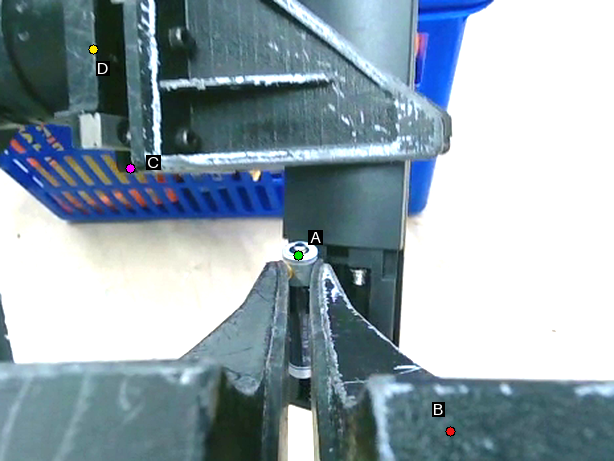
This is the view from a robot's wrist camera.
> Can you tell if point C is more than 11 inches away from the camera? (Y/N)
N
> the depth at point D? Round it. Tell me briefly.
Around 6 inches.
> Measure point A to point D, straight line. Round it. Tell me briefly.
Somewhere around 3 inches.
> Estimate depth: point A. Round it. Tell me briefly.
6 inches, roughly.
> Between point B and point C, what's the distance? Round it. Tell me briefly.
Looks like 6 inches.
